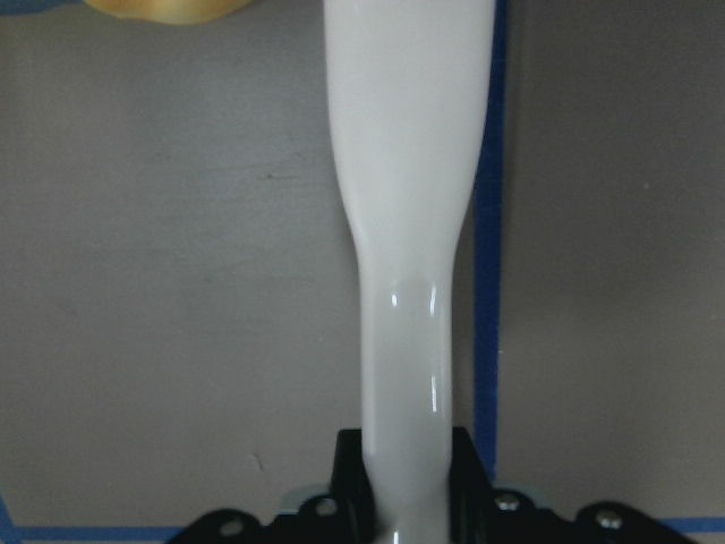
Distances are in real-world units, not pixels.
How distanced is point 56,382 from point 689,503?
0.942 ft

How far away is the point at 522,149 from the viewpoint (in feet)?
0.593

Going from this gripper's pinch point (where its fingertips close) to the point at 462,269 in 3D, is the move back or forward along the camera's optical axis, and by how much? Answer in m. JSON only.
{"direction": "forward", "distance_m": 0.039}

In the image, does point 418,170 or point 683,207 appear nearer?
point 418,170

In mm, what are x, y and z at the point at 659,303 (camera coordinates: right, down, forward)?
(111, 13, 200)

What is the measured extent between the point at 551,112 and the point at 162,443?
211 millimetres

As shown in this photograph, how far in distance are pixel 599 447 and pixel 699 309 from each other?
0.236 ft

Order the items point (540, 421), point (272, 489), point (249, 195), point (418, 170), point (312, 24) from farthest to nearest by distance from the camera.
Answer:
point (272, 489) → point (540, 421) → point (249, 195) → point (312, 24) → point (418, 170)

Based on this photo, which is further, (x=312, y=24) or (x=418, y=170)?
(x=312, y=24)

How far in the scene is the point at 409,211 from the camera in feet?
0.446

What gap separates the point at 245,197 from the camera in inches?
7.53

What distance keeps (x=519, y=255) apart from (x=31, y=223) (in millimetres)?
185

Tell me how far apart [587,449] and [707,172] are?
0.404 feet

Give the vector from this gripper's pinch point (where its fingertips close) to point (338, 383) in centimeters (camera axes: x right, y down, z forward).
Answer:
(-2.4, -1.2, 6.0)

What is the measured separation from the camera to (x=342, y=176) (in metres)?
0.145

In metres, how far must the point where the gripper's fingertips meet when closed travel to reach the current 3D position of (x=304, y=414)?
0.077

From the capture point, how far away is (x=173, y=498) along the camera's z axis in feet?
0.812

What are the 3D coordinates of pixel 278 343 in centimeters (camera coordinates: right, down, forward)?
(-3.7, 3.1, 21.4)

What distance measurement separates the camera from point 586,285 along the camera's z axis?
0.652 ft

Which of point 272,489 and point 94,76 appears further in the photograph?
point 272,489

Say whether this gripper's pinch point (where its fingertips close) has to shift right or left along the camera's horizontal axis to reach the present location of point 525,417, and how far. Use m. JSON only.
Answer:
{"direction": "right", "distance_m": 0.055}

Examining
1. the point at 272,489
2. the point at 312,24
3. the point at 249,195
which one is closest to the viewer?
the point at 312,24

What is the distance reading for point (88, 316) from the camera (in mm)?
213

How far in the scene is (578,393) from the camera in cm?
21.7

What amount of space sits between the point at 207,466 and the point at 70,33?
18.3 cm

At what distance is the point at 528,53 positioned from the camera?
16.9cm

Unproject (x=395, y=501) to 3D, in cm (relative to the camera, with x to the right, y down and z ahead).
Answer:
(0.7, 6.1, 13.8)
